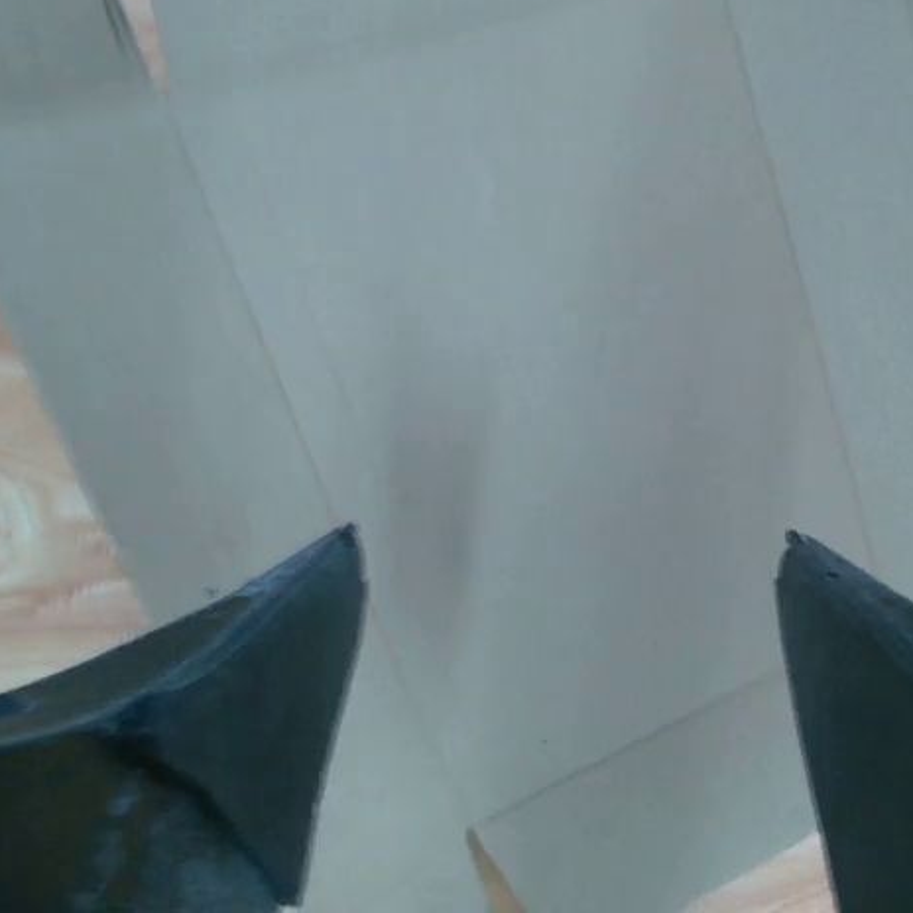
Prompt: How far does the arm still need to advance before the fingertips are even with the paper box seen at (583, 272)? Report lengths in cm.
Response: 15 cm

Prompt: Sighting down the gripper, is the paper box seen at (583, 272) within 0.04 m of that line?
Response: No

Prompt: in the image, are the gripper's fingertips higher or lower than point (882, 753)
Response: Higher

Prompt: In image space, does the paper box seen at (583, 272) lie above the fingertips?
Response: Yes

